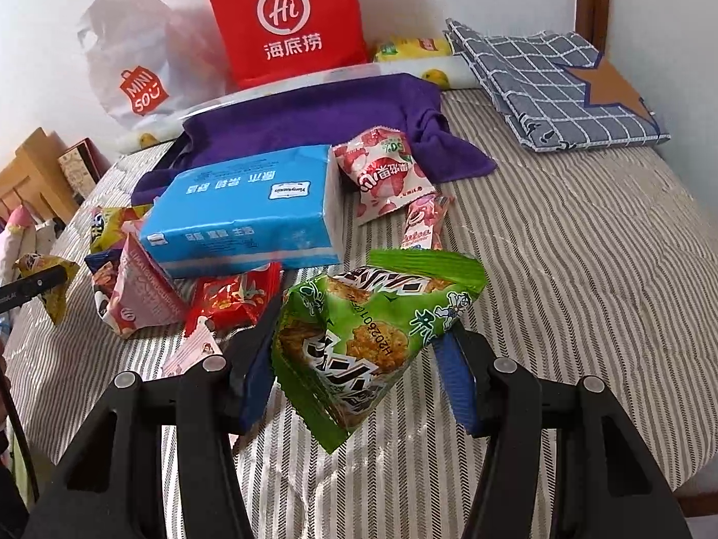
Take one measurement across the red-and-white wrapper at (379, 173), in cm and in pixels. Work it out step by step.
Physical size ≈ 6.9 cm
Edges: (360, 134), (396, 209)
Size in pixels = √((396 − 360)² + (209 − 134)²) = 83 px
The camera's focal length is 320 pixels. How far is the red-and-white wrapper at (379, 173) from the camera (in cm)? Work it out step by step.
Distance from the camera = focal length × physical size ÷ size in pixels = 320 × 6.9 ÷ 83 = 26.6 cm
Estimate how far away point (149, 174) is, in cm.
31.2
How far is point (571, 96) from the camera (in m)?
0.323
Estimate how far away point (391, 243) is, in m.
0.234
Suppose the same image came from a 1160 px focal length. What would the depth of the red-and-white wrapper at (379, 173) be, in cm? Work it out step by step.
Distance from the camera = focal length × physical size ÷ size in pixels = 1160 × 6.9 ÷ 83 = 96.4 cm
